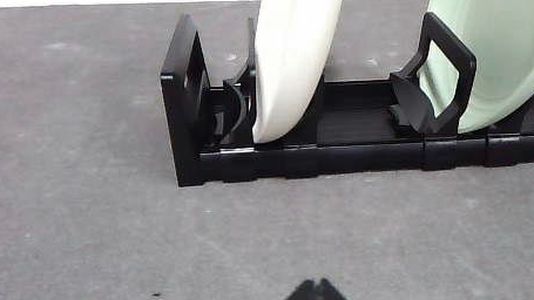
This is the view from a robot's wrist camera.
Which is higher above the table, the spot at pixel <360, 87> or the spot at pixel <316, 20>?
The spot at pixel <316, 20> is higher.
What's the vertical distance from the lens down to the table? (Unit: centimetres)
It's 20.4 cm up.
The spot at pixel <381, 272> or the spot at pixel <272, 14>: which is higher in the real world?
It's the spot at pixel <272, 14>.
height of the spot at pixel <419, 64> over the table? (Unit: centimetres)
It's 3.5 cm up.
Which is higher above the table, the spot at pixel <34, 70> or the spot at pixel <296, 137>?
It's the spot at pixel <296, 137>.
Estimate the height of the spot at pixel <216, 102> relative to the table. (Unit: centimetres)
It's 1.5 cm up.
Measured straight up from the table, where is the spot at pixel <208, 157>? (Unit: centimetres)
It's 1.9 cm up.
